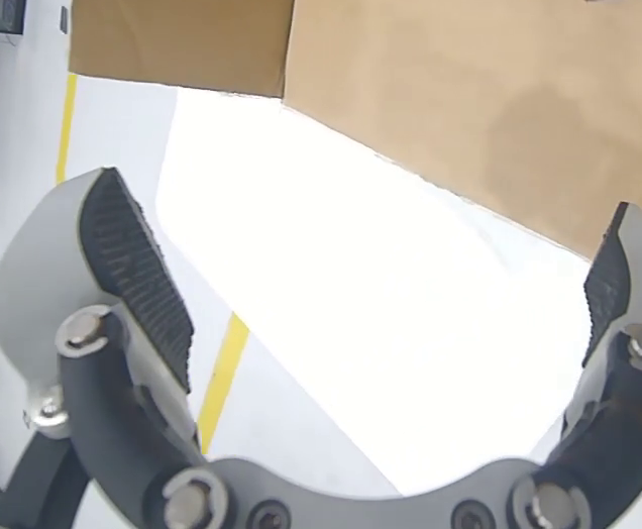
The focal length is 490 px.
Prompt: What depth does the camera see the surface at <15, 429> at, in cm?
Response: 393.0 centimetres

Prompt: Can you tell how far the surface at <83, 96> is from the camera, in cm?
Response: 220.8 centimetres

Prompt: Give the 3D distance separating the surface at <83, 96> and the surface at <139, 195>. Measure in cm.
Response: 61.6 centimetres

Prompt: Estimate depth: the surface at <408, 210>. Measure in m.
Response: 0.450 metres

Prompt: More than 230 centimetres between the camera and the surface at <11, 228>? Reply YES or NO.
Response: YES

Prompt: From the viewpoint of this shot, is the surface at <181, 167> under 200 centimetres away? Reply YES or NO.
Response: YES

